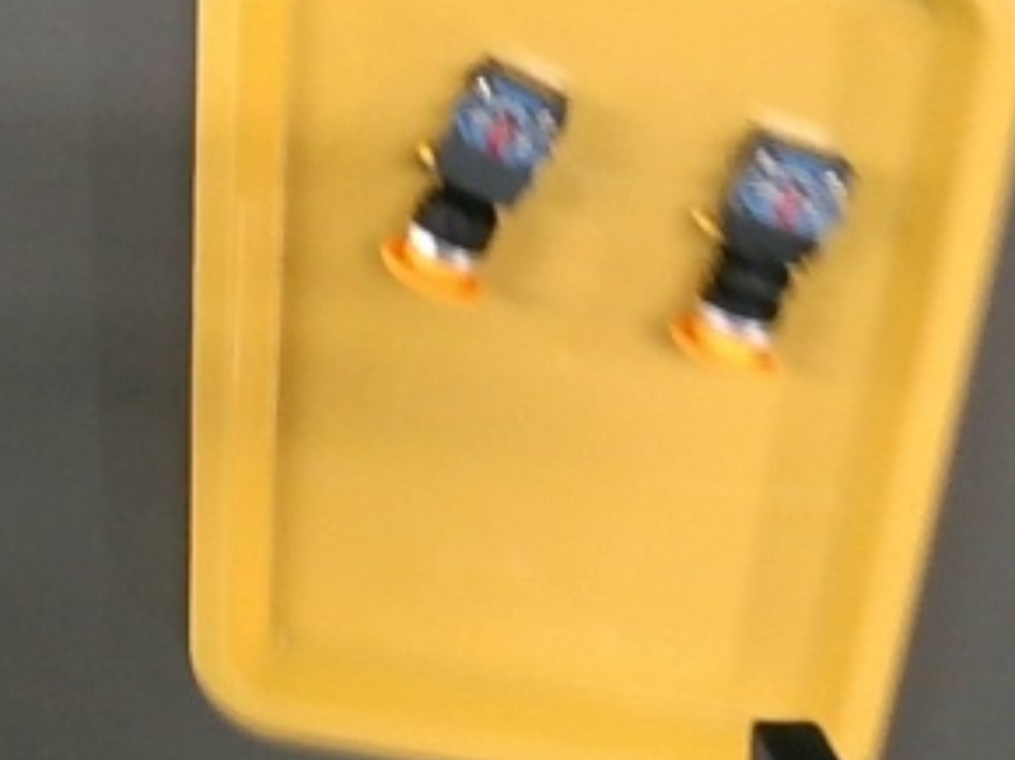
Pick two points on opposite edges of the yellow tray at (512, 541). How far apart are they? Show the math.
Real span ≈ 26.7 cm
Edge pixels: (198, 311), (965, 383)
Span in pixels = √((965 - 198)² + (383 - 311)²) = 770 px
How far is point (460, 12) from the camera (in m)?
0.47
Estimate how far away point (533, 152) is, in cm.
45.0
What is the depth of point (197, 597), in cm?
54.1
